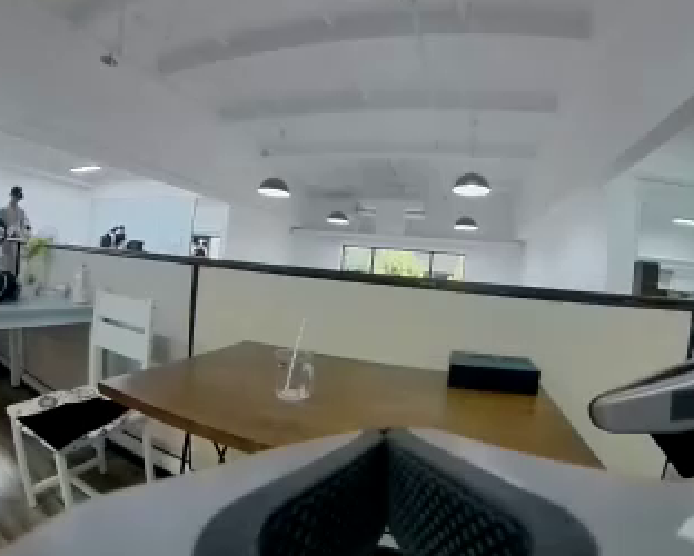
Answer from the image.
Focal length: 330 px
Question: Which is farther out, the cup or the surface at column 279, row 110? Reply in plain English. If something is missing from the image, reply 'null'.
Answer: Depth comparison of the cup and the surface at column 279, row 110: the farther is the surface at column 279, row 110.

